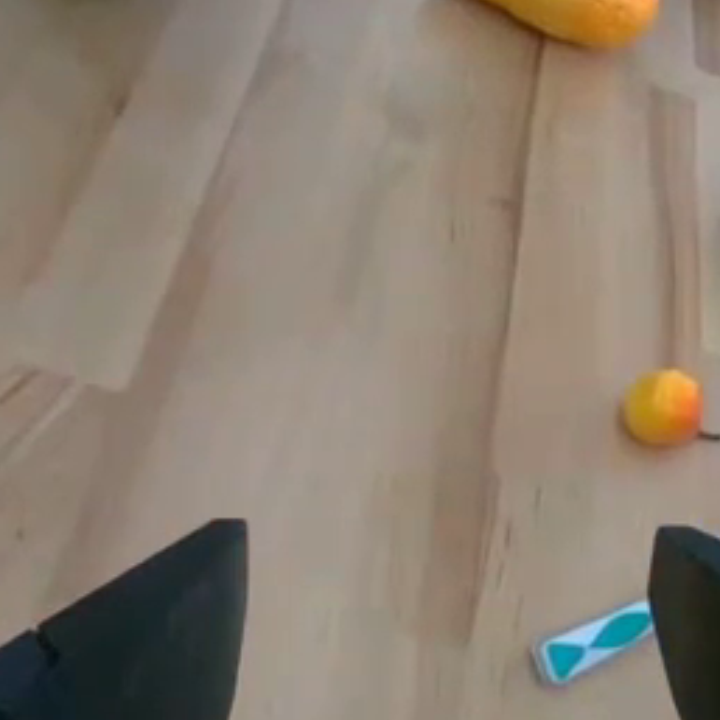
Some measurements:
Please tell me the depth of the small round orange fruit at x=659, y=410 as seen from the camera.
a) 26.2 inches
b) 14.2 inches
b) 14.2 inches

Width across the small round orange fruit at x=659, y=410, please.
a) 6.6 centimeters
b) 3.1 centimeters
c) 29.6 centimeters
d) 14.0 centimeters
b) 3.1 centimeters

